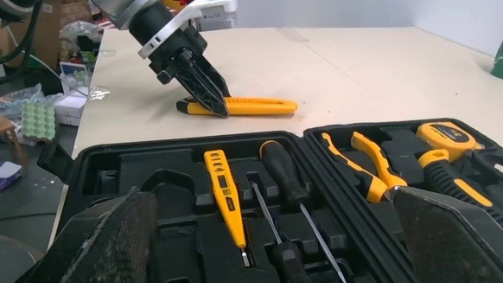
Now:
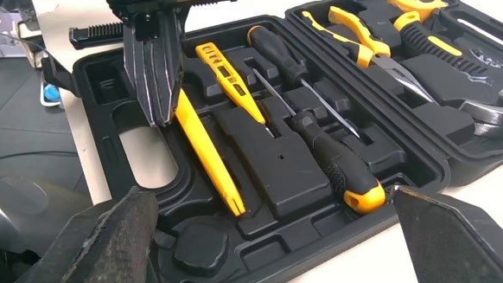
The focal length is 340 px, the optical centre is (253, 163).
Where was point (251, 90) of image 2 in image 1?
[244, 206]
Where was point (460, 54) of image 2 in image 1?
[490, 204]
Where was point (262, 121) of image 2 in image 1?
[241, 244]
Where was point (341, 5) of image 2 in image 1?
[365, 132]
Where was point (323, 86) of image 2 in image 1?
[322, 216]
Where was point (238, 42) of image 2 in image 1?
[249, 154]
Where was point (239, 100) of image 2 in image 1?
[226, 216]
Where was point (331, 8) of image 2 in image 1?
[354, 133]
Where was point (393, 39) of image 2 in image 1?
[414, 175]
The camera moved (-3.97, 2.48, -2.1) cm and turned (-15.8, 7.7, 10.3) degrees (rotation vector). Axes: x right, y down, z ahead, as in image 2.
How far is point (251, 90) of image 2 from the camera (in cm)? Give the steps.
Same point in image 1: (244, 206)
Lens distortion: small
Without the rotation = (244, 206) rotated by (15.8, -7.7, -10.3) degrees = (197, 117)
Disparity in x = 197 - 251 = -54 px
Pixels from centre = 197 - 253 = -56 px
Depth = (focal length * move right - pixels from centre * move ahead) / disparity = (340 * (-3.97) - (-56) * (-2.1)) / (-54) = (-1349.8 - 117.6) / (-54) = -1467.4 / (-54) = 27.2 cm
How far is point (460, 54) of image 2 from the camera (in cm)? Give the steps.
Same point in image 1: (490, 204)
Lens distortion: small
Without the rotation = (490, 204) rotated by (15.8, -7.7, -10.3) degrees = (427, 74)
Disparity in x = 427 - 460 = -33 px
Pixels from centre = 427 - 253 = 174 px
Depth = (focal length * move right - pixels from centre * move ahead) / disparity = (340 * (-3.97) - 174 * (-2.1)) / (-33) = (-1349.8 - (-365.4)) / (-33) = -984.4 / (-33) = 29.8 cm
